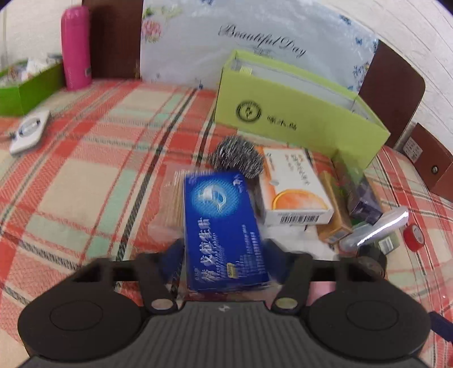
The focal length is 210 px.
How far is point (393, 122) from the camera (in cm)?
39.9
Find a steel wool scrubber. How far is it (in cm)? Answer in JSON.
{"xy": [236, 156], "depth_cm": 20.3}
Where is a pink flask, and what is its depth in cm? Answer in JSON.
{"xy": [76, 45], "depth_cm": 26.4}
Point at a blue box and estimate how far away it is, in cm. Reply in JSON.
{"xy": [223, 229], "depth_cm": 15.4}
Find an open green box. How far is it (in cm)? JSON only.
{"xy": [297, 113], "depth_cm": 26.4}
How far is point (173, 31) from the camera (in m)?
0.31
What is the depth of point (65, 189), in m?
0.18
